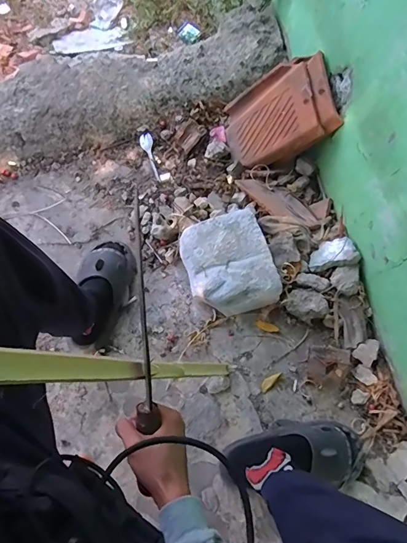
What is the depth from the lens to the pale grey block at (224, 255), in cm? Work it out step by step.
Edge pixels: (212, 217), (246, 312)
Real span across the line of sight ≈ 23.9 cm
Span in the image = √((246 - 212)² + (312 - 217)²) = 101 px
Focal length ≈ 390 px
Distance = focal length × real span / span in the image = 390 × 23.9 / 101 = 92.3 cm
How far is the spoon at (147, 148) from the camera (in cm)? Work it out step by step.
Edge pixels: (148, 131), (157, 181)
Real span across the line of sight ≈ 14.3 cm
Span in the image = √((157 - 148)² + (181 - 131)²) = 51 px
Distance = focal length × real span / span in the image = 390 × 14.3 / 51 = 109.4 cm
